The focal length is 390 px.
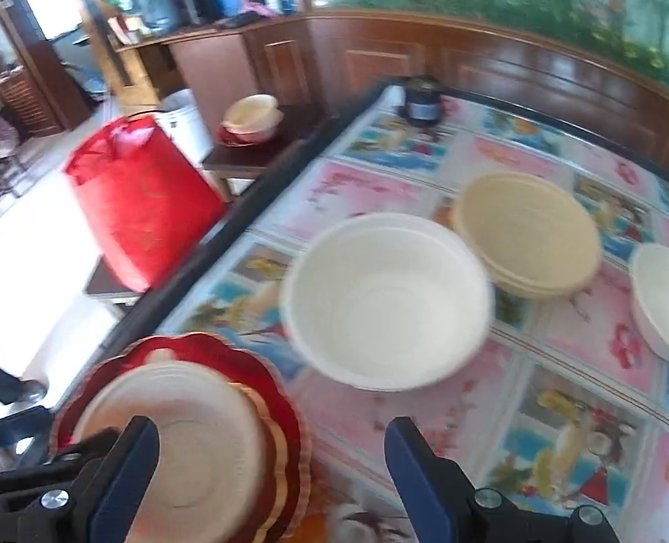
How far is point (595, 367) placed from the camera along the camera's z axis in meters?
0.264

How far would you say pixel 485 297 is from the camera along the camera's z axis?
25.3 centimetres

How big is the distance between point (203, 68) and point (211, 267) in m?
1.355

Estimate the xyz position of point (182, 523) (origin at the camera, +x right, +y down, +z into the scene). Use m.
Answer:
(-0.086, 0.149, 0.179)

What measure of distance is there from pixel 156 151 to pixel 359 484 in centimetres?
57.5

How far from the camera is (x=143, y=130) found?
62.0cm

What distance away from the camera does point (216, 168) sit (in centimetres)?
98.6

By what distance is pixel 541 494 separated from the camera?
0.210m

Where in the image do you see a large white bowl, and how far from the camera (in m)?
(384, 306), 0.322 m

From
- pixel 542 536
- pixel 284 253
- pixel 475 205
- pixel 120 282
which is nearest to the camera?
pixel 542 536

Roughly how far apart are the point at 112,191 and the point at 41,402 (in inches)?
42.91

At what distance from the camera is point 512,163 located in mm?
439

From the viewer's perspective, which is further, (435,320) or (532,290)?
(435,320)

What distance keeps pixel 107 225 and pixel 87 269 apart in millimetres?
1168

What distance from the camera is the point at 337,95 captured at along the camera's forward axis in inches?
55.31

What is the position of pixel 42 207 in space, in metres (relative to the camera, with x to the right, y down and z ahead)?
(-1.865, -0.492, 1.956)

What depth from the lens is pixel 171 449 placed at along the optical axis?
21.4 cm

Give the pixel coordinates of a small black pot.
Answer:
[422,97]

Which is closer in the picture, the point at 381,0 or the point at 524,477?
the point at 524,477

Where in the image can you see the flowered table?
[587,458]
